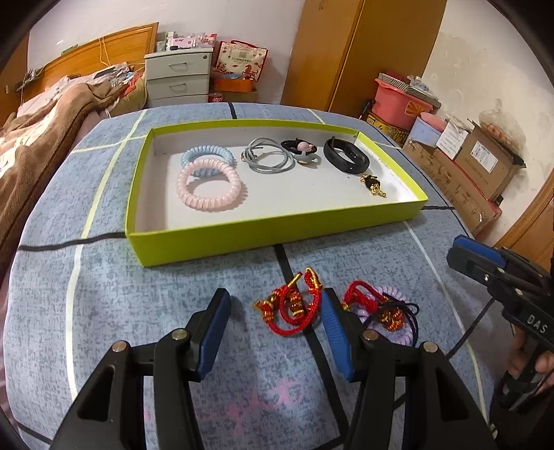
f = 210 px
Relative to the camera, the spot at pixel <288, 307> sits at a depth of 0.12m.
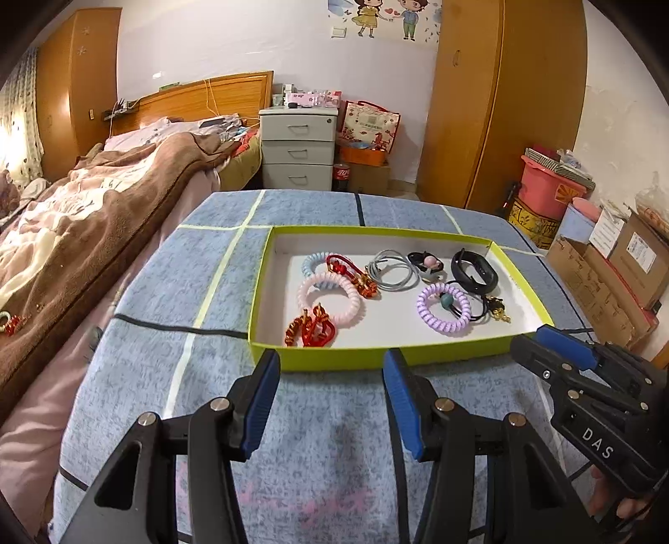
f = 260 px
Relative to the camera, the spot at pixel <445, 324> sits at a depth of 0.21m.
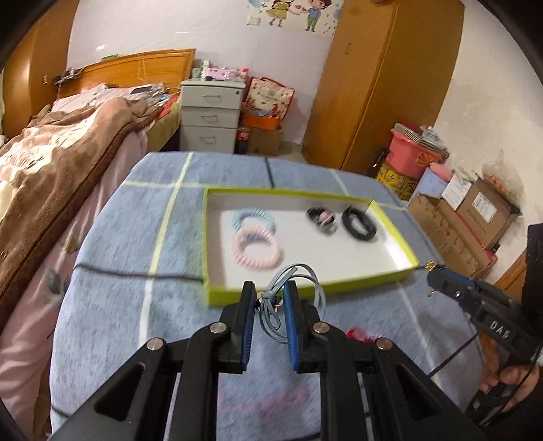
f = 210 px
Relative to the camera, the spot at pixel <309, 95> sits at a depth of 1.48m.
